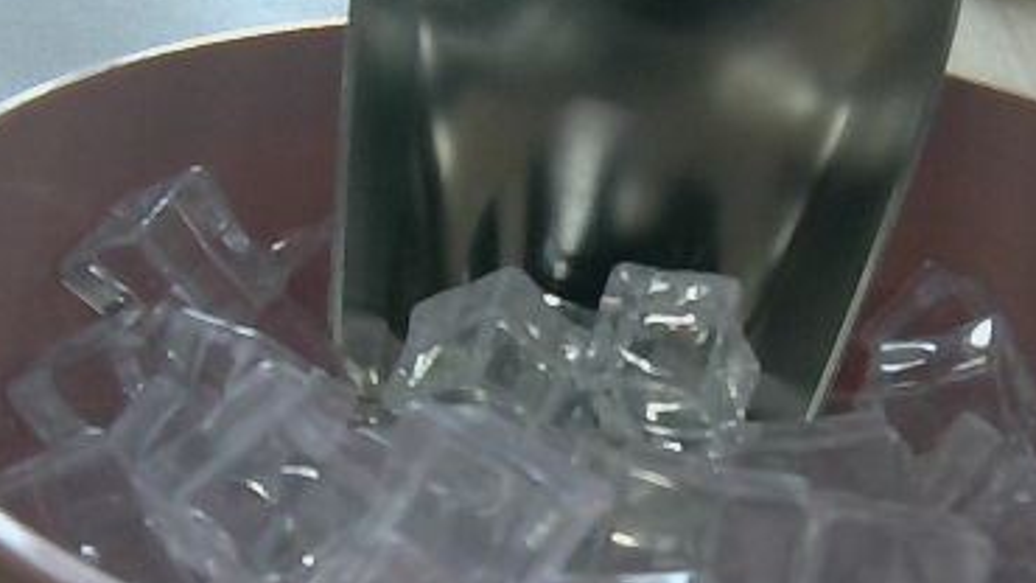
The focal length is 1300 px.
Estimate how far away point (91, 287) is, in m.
0.205
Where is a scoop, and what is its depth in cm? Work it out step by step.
Position in the image: (648, 32)
Edge pixels: (345, 71), (931, 115)
Apparent size = √((931 − 345)² + (115 − 71)²) = 588 px
Physical size ≈ 9.6 cm
Distance = focal length × physical size / apparent size = 1300 × 9.6 / 588 = 21.2 cm
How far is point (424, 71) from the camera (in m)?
0.211
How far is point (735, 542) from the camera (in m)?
0.167
